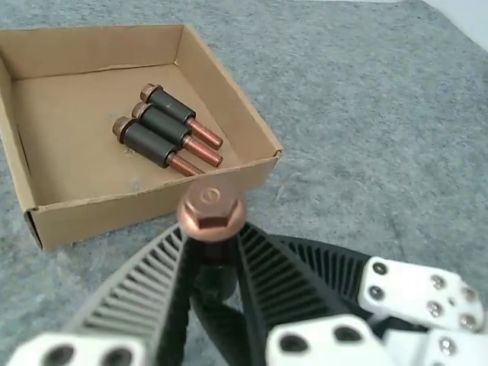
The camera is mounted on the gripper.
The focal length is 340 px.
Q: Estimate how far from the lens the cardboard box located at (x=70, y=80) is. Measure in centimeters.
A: 30.3cm.
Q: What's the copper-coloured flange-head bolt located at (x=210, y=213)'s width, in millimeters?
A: 22mm.
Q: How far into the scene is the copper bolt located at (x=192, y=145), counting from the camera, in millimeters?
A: 270mm.
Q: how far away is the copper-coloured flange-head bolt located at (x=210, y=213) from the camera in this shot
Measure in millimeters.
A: 111mm.
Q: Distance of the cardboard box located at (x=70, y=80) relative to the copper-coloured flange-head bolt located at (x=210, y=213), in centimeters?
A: 25.9cm.
